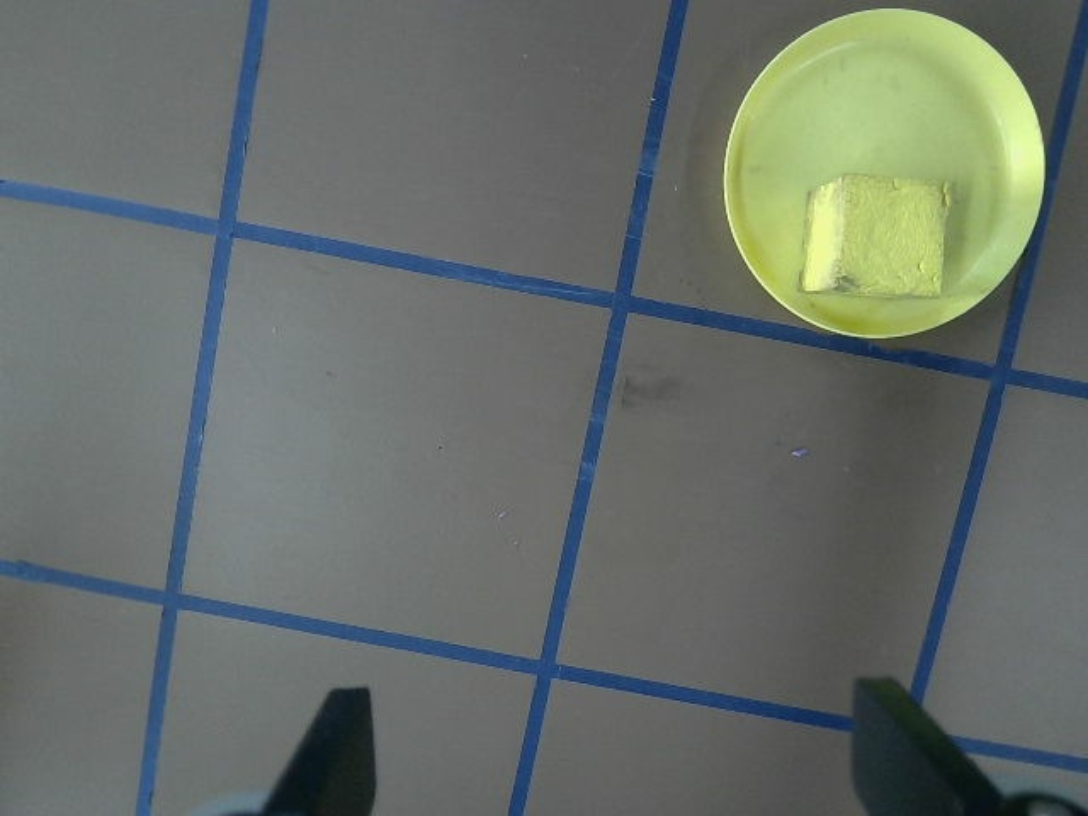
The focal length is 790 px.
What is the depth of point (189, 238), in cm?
48.1
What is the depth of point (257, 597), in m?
0.51
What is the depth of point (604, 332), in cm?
48.4
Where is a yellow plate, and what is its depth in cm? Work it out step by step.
Pixel: (886, 92)
Endpoints: (725, 173), (1042, 173)
Span in the image = 1042 - 725 = 317 px
Real span: about 18.1 cm
Depth = focal length * real span / span in the image = 790 * 18.1 / 317 = 45.1 cm
